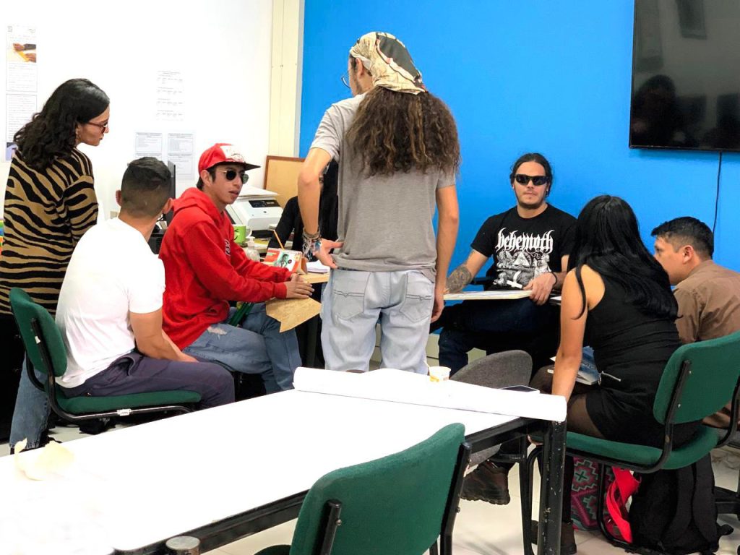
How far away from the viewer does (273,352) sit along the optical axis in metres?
3.77

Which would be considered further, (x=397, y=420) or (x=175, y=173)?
(x=175, y=173)

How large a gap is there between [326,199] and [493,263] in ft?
3.11

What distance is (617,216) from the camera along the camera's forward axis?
2.96 metres

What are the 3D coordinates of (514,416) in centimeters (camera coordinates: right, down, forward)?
(34, 33, 213)

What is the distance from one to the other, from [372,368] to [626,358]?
2577 millimetres

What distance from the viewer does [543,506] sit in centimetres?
232

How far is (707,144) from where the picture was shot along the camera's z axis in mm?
4297

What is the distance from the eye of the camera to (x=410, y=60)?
2.89 metres

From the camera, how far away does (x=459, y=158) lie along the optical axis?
2975 mm

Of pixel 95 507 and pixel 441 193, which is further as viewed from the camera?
pixel 441 193

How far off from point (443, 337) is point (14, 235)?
1992mm

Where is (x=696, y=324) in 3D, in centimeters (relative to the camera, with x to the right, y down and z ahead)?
(121, 18, 334)

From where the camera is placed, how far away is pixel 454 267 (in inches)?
212

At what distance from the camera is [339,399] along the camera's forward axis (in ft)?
7.32

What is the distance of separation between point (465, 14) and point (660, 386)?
122 inches

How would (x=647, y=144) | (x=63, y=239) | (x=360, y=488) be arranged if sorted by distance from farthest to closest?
1. (x=647, y=144)
2. (x=63, y=239)
3. (x=360, y=488)

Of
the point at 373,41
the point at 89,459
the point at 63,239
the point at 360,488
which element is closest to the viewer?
the point at 360,488

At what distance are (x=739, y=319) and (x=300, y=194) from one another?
1657 mm

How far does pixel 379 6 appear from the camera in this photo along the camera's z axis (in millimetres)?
5555

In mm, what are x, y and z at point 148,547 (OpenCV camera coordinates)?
(-342, 417, 1392)

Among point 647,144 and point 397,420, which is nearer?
point 397,420

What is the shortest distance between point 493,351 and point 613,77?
1576mm
